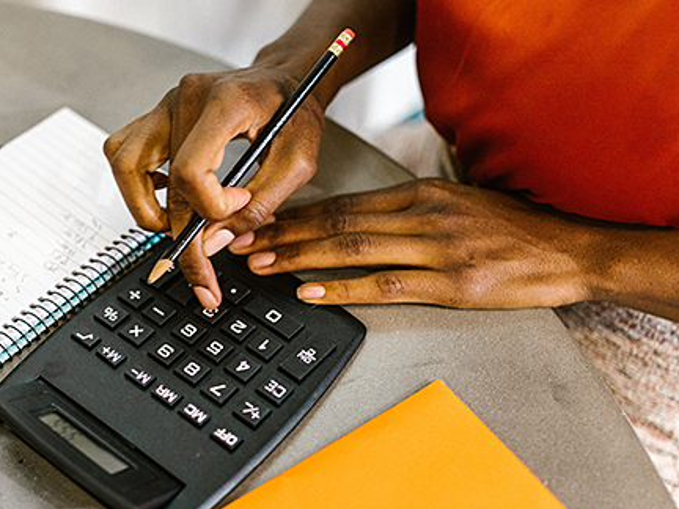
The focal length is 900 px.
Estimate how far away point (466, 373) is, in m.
0.430
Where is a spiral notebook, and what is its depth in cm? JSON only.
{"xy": [5, 244], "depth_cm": 47.0}
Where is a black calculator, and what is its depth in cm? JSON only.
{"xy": [172, 390], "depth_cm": 40.2}
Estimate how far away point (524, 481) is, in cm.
38.9
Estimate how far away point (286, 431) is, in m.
0.396
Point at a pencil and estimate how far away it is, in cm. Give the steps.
Pixel: (255, 148)
Edges: (151, 280), (349, 32)
Size in the image = √((349 - 151)² + (280 - 32)²) = 317 px
True size ≈ 15.8 cm
Distance from the camera = focal length × true size / size in the image = 900 × 15.8 / 317 = 44.9 cm
